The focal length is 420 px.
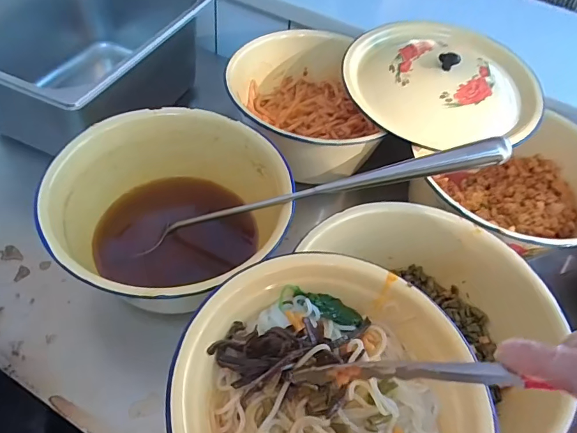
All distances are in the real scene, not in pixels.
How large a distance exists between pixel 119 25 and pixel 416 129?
0.54 metres

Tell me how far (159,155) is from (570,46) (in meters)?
1.55

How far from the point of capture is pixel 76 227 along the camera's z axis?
0.44 metres

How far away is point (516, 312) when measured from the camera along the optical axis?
41.0 centimetres

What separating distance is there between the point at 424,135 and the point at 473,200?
12.4 cm

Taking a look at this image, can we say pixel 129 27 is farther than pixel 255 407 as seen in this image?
Yes

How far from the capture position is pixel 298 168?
1.850 ft

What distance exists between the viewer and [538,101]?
1.762 ft

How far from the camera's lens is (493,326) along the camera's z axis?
433 millimetres

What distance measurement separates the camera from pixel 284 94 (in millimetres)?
659

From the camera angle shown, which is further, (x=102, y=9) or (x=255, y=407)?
(x=102, y=9)

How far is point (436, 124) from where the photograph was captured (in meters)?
0.51

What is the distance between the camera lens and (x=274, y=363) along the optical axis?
27.8cm

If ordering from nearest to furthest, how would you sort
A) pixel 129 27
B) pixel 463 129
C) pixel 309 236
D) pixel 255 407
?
1. pixel 255 407
2. pixel 309 236
3. pixel 463 129
4. pixel 129 27

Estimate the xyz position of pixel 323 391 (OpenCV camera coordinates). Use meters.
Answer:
(0.023, 0.118, 0.277)

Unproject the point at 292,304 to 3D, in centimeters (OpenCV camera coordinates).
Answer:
(0.2, 6.7, 31.8)

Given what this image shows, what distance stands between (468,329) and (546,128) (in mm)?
302

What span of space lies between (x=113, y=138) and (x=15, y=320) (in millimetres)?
224

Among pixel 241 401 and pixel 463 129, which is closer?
pixel 241 401

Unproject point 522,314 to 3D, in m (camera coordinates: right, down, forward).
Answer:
(0.222, 0.094, 0.405)

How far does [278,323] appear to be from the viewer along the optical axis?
29.6 centimetres

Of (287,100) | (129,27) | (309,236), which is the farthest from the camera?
(129,27)

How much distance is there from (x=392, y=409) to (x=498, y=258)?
0.21 m
